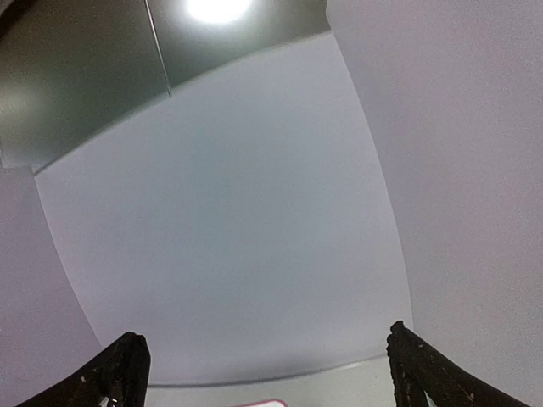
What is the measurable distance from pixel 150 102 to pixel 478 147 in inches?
30.14

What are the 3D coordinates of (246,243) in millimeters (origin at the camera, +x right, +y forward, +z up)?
(-51, 776, -104)

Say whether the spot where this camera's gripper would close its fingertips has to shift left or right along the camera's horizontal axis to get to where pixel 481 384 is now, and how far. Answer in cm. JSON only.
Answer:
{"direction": "right", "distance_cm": 5.4}

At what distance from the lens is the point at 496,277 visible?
10.24 inches

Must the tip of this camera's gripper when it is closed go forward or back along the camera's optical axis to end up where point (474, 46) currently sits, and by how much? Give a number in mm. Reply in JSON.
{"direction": "forward", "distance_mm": 89}

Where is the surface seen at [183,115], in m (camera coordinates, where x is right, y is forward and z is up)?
(-0.216, 0.727, 0.235)

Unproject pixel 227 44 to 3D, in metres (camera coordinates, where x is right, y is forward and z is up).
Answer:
(-0.097, 0.670, 0.412)

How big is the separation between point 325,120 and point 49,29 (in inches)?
31.53

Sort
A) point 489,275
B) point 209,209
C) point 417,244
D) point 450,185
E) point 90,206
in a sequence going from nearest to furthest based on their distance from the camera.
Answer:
point 489,275 < point 450,185 < point 417,244 < point 209,209 < point 90,206

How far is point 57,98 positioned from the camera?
71.4cm

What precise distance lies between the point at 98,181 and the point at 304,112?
0.647 meters

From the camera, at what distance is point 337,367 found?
77.1cm

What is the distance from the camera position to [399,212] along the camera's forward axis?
2.130 feet

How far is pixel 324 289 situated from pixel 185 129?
57.2cm

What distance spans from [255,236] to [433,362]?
0.705 meters

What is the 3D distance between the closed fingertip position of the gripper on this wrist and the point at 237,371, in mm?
941

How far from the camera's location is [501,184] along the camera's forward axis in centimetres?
21.9

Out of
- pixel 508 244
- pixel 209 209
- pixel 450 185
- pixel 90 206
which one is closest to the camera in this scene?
pixel 508 244

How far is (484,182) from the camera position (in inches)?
9.90

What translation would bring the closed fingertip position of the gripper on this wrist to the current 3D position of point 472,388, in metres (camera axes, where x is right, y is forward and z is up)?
(0.050, -0.043, 0.005)

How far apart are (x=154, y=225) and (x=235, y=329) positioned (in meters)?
0.397

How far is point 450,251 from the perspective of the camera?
39.5 centimetres

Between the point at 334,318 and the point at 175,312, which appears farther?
the point at 175,312

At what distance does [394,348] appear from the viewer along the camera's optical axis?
3.73 inches

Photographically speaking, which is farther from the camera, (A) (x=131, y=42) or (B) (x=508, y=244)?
(A) (x=131, y=42)

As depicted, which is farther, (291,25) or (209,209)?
(209,209)

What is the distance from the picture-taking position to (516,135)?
0.569 feet
